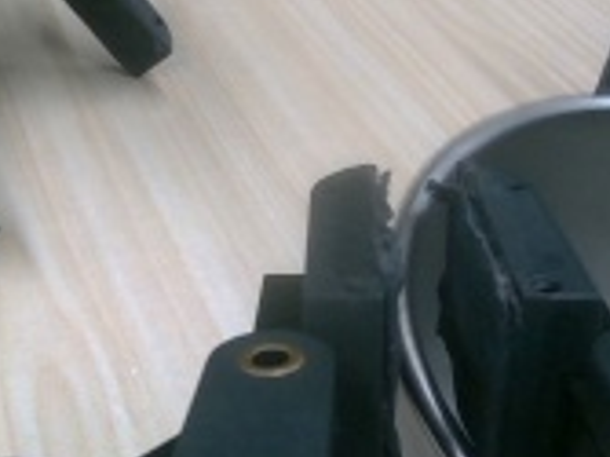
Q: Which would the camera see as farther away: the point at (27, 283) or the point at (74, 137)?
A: the point at (74, 137)
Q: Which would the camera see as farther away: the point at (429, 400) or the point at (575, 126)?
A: the point at (575, 126)
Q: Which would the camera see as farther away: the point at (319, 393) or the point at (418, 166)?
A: the point at (418, 166)
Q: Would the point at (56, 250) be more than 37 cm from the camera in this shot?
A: no
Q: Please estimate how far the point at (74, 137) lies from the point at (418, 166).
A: 11.5 cm
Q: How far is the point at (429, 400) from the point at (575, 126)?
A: 8.6 cm
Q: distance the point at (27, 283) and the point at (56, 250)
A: 1.3 cm
